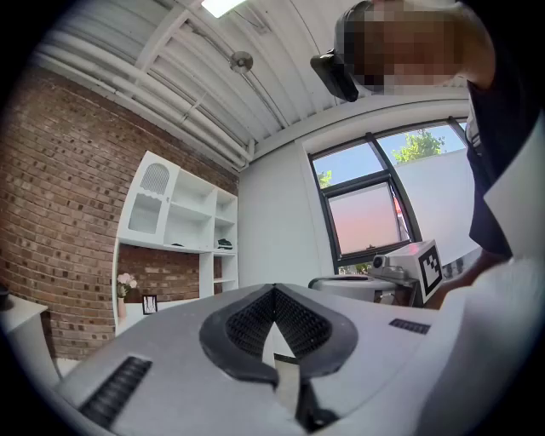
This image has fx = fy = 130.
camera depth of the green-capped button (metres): no green-capped button in this image
